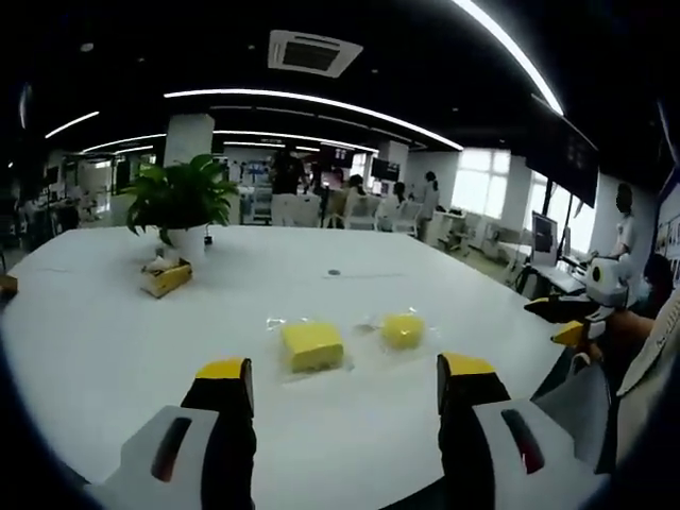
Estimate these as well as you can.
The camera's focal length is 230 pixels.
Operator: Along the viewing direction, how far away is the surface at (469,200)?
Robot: 199.0 in
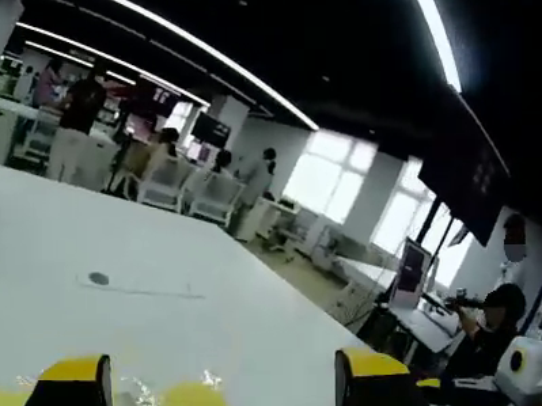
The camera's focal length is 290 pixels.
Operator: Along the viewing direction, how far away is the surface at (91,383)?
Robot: 2.5 in
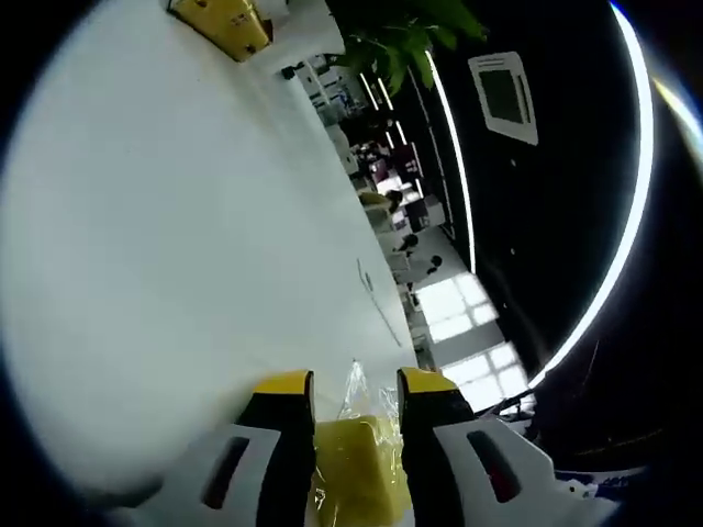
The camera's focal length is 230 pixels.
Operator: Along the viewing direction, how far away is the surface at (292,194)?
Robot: 7.8 in
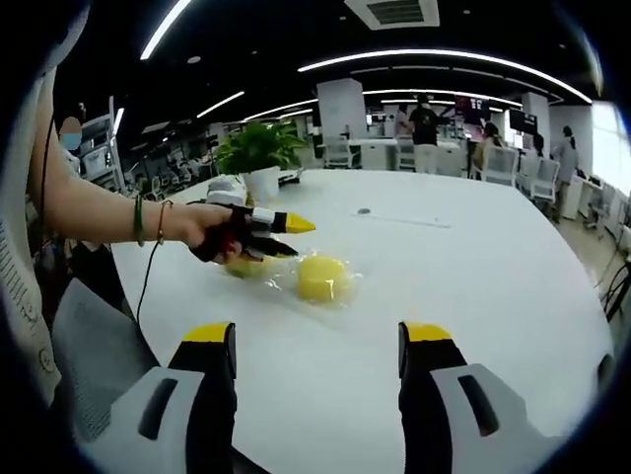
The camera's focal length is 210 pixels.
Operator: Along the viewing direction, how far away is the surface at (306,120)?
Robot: 210.5 in
